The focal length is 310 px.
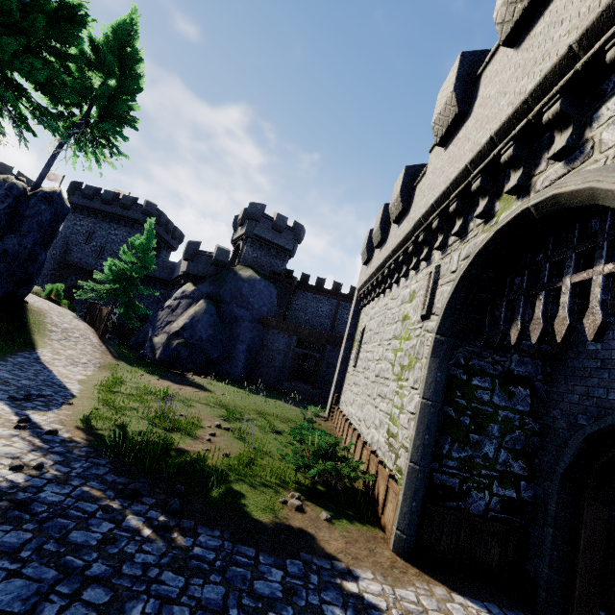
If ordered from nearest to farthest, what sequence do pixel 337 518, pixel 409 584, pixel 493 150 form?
pixel 409 584 → pixel 493 150 → pixel 337 518

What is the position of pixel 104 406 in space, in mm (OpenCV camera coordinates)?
(-6899, 3376, 10438)

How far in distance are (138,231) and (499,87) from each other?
141ft

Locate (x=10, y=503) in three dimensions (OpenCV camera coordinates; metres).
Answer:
(-4.62, 3.04, 4.78)

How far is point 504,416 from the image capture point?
6852 millimetres

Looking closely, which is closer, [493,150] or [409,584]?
[409,584]

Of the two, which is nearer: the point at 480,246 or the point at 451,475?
the point at 480,246

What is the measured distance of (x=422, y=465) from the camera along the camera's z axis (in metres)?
6.43

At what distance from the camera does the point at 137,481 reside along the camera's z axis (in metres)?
6.35

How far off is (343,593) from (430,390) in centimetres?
389

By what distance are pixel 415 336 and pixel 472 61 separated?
7478 mm

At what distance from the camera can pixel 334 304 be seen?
35.1 m

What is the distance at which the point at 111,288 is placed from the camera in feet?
85.6

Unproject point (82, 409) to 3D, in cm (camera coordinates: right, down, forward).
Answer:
(-704, 320, 961)

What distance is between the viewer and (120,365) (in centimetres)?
1762

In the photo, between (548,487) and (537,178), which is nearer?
(537,178)

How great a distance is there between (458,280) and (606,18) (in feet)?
13.4

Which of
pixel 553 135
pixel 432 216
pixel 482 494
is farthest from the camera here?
pixel 432 216

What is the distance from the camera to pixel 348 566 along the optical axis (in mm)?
5445

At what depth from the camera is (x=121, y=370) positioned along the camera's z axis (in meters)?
16.9

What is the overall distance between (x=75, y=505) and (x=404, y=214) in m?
12.5

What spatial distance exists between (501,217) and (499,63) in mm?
3711

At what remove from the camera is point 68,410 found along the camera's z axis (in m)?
9.23
